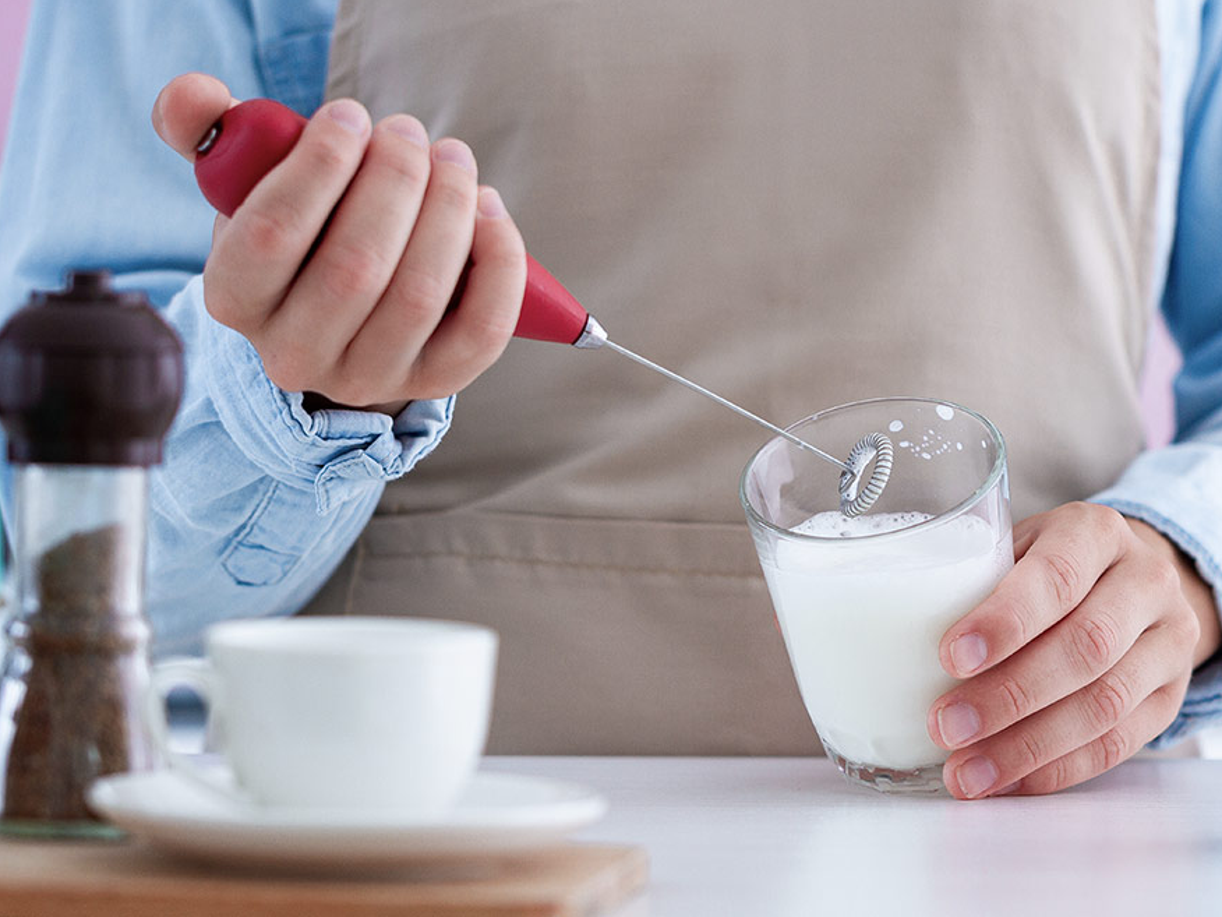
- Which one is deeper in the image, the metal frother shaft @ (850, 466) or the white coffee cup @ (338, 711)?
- The metal frother shaft.
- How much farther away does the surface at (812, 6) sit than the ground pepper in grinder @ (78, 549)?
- 40.6 cm.
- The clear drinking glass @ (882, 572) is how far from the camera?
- 74.7 cm.
